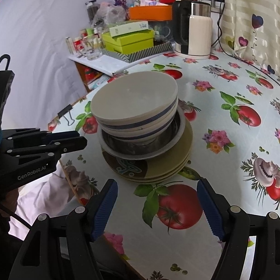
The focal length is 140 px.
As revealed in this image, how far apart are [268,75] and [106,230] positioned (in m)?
0.708

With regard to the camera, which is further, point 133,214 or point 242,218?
point 133,214

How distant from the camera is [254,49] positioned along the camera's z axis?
341mm

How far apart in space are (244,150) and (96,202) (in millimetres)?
248

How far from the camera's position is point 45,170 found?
0.366ft

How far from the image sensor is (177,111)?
7.95 inches

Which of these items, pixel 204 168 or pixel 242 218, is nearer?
pixel 242 218

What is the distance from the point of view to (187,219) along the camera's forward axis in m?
0.165

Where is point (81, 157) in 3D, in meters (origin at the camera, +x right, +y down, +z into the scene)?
(-0.115, 0.033, 0.259)

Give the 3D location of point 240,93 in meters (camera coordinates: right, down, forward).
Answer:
(0.266, -0.130, 0.294)

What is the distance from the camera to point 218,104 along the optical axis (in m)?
0.280

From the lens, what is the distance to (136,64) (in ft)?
1.576

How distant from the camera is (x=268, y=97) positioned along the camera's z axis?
0.274 meters

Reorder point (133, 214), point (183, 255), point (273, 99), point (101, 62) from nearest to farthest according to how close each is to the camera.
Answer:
point (183, 255) < point (133, 214) < point (273, 99) < point (101, 62)

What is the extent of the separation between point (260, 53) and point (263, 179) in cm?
53.6

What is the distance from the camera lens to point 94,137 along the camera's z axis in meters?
0.282

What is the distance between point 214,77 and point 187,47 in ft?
0.561

